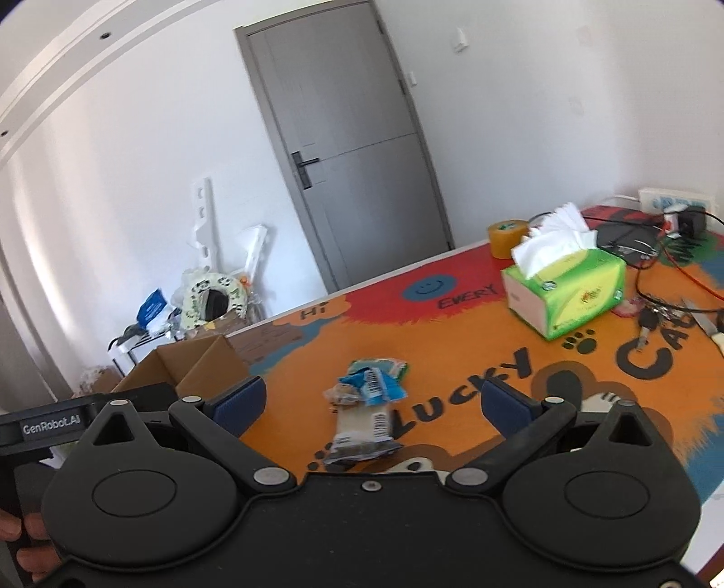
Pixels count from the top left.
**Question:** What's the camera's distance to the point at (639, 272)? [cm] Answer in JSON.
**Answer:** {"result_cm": 36.4}

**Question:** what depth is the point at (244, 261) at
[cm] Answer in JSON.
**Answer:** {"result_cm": 189.8}

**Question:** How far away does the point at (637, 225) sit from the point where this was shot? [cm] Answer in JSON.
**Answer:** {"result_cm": 49.5}

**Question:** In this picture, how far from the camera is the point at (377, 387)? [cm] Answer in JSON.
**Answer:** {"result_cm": 30.6}

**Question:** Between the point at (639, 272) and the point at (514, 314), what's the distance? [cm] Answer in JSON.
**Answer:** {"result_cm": 20.6}

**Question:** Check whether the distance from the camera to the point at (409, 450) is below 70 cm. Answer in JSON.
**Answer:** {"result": true}

